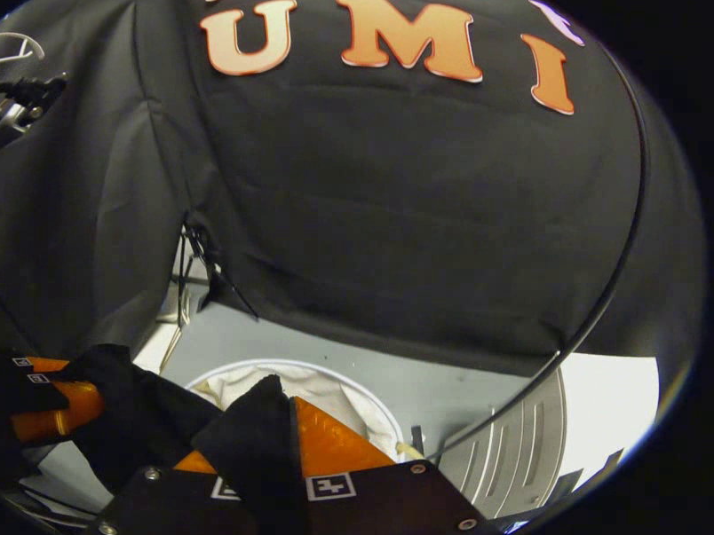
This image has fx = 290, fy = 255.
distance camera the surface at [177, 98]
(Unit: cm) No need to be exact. Maybe 66 centimeters.
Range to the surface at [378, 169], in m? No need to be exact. Close to 0.75 meters.
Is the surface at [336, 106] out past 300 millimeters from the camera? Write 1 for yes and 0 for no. 1
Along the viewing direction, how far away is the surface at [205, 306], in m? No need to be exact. 1.05 meters or so.
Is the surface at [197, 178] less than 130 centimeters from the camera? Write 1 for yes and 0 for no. 1
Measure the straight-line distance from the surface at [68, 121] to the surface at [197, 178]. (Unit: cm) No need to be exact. About 55 centimeters, straight-line.
